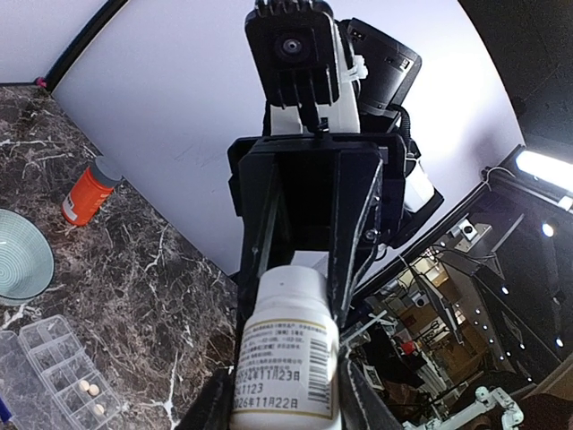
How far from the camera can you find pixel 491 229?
725 millimetres

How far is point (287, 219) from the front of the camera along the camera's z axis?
177 mm

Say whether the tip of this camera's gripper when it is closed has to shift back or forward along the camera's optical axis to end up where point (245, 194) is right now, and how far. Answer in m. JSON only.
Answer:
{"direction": "forward", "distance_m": 0.048}

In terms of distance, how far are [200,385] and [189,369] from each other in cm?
3.0

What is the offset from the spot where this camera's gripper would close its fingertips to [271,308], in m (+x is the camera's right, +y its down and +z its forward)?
(-0.005, -0.024, 0.004)

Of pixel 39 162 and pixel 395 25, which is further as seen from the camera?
pixel 395 25

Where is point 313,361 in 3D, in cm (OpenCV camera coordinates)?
(1.0, 4.1, 8.1)

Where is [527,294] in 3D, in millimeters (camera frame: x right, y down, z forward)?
(3908, 1222, 3619)

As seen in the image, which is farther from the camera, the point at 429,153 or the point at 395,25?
the point at 429,153

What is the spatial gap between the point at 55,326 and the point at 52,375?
0.063 m

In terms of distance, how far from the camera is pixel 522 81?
201.7 cm

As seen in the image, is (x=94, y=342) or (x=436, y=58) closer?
(x=94, y=342)

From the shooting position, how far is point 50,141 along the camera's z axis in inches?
18.28

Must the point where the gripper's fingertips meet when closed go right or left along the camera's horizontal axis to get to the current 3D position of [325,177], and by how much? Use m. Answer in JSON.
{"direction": "right", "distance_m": 0.022}

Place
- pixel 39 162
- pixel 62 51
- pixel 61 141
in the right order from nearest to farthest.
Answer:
pixel 39 162 → pixel 61 141 → pixel 62 51

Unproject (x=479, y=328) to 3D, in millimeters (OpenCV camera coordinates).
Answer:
(3763, 2098, 4662)

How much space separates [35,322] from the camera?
0.243m

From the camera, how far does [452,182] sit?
770 millimetres

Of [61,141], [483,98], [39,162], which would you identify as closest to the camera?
[39,162]

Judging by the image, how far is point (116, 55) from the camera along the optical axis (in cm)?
60.0

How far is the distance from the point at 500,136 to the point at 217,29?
828 mm

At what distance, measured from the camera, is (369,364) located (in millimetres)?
3263

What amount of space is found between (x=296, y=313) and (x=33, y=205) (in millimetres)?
449

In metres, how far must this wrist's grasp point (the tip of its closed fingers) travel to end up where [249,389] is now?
0.020

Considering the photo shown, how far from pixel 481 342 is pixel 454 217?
522.2 centimetres

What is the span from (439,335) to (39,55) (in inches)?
189.09

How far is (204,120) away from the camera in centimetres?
67.6
